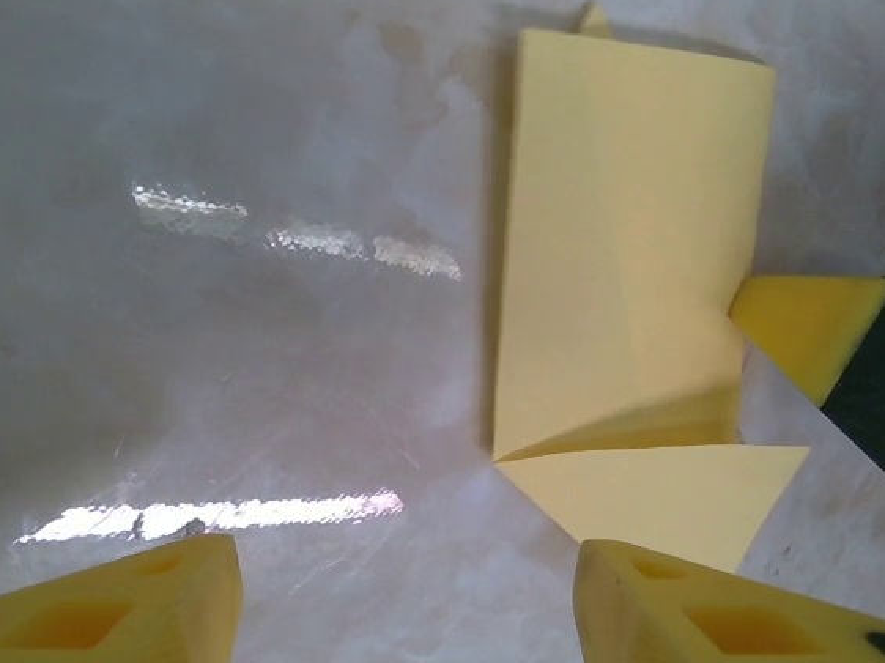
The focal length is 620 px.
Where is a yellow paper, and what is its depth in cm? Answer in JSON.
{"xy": [640, 147], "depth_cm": 15.2}
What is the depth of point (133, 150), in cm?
10.1
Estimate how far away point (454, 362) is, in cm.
14.3
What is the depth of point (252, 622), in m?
0.134
